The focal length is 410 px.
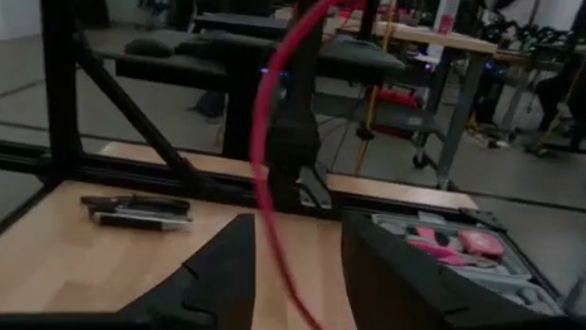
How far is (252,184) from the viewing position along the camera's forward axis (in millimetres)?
706

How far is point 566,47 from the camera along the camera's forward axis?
3672 millimetres

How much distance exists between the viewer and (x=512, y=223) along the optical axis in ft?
8.367

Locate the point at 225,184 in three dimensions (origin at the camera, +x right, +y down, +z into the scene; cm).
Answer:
(-11.5, 3.3, 68.7)

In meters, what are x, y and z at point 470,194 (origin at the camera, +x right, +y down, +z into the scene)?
(1.187, 0.198, 2.843)

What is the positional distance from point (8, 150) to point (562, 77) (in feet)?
14.090

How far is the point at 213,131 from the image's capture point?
317.6 centimetres

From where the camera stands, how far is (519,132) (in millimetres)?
3997

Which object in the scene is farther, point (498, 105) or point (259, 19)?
point (498, 105)

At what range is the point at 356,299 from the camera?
0.093 meters

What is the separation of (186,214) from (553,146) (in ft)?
13.258

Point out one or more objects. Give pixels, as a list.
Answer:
- wire (260, 159)

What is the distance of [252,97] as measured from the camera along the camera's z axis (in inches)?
40.26

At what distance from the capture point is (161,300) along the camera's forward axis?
60mm

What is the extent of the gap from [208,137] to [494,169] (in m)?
2.278

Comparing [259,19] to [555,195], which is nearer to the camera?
[259,19]

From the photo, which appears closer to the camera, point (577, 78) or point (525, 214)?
point (525, 214)

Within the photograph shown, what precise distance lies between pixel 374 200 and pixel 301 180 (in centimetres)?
13.6
